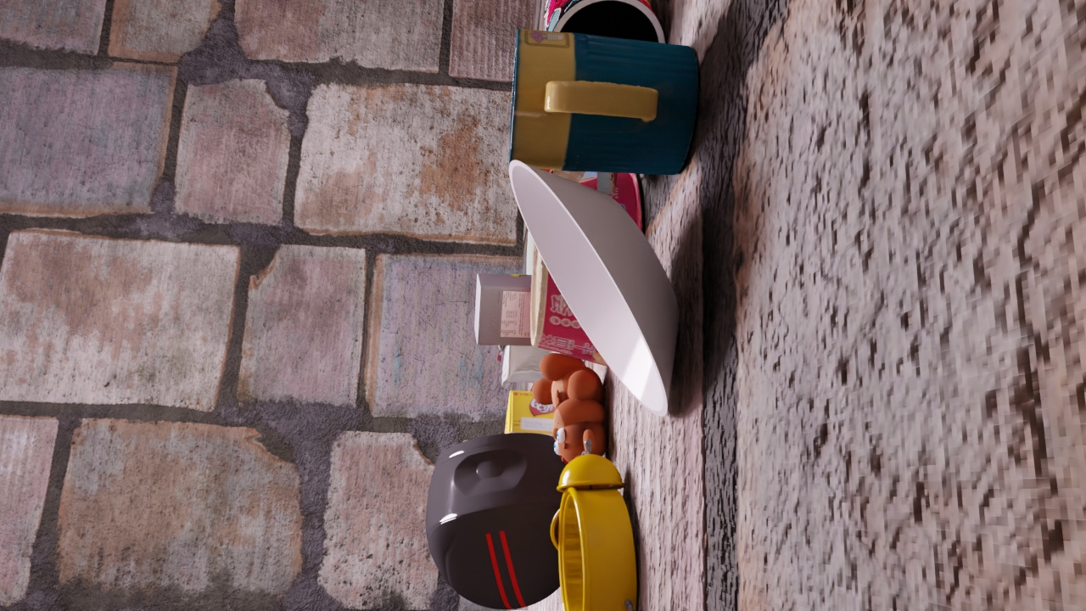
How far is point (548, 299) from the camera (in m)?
0.62
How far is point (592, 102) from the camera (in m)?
0.42
